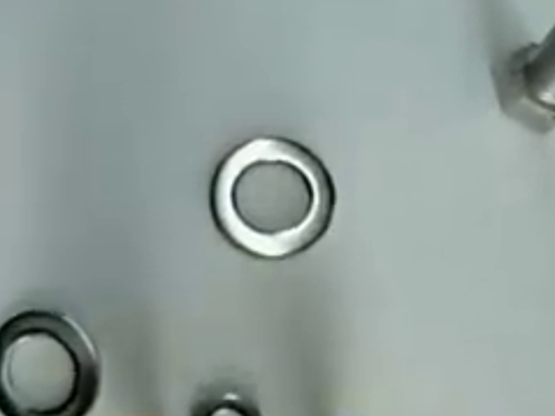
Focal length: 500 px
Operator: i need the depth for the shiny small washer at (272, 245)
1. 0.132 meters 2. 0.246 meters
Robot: 1. 0.132 meters
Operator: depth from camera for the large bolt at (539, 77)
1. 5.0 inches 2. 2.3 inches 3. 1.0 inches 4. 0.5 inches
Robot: 1. 5.0 inches
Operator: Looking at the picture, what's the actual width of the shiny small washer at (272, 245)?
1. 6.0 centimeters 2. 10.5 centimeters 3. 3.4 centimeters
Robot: 3. 3.4 centimeters
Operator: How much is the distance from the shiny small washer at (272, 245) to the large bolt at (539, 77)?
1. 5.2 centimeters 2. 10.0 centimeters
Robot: 2. 10.0 centimeters
